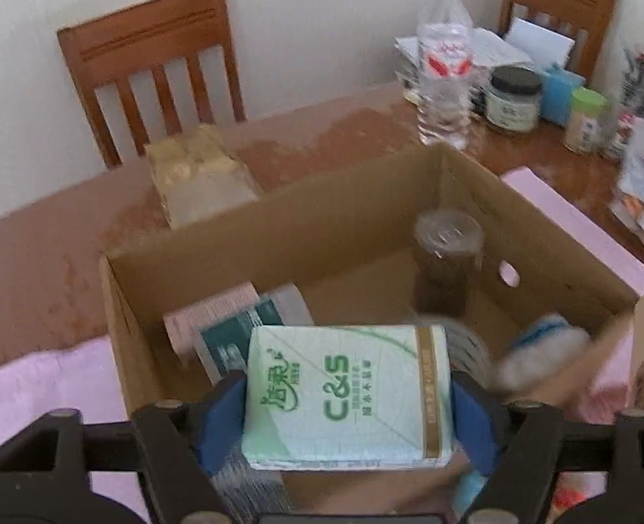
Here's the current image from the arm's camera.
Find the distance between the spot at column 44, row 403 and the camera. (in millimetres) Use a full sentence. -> Relative to the camera, the spot at column 44, row 403 sits at a depth of 345 mm.
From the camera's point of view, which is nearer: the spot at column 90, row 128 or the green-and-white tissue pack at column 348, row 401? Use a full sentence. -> Between the spot at column 90, row 128 and the green-and-white tissue pack at column 348, row 401, the one closer to the camera is the green-and-white tissue pack at column 348, row 401.
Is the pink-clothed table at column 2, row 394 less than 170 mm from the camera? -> No
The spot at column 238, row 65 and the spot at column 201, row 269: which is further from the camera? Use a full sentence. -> Of the two, the spot at column 238, row 65 and the spot at column 201, row 269, the farther is the spot at column 238, row 65.
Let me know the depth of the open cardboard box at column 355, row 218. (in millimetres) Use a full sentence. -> Seen from the camera, the open cardboard box at column 355, row 218 lies at a depth of 395 mm.
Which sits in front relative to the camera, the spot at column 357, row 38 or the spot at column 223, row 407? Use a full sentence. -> In the depth comparison of the spot at column 357, row 38 and the spot at column 223, row 407, the closer one is the spot at column 223, row 407.
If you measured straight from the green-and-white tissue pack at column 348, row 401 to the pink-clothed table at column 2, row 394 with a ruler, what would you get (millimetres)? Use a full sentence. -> The actual distance between the green-and-white tissue pack at column 348, row 401 and the pink-clothed table at column 2, row 394 is close to 371 mm.
